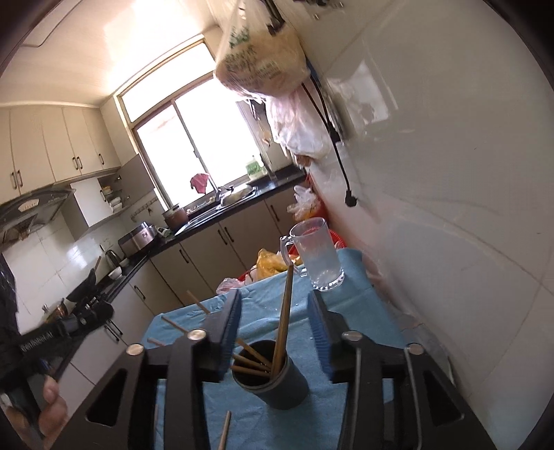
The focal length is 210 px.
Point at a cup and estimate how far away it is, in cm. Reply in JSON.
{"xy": [310, 236], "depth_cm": 41.6}
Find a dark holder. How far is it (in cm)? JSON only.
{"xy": [287, 391], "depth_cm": 23.2}
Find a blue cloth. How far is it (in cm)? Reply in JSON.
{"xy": [364, 314], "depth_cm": 35.3}
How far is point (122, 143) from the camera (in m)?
1.675
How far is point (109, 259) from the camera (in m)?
1.554
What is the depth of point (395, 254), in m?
0.485
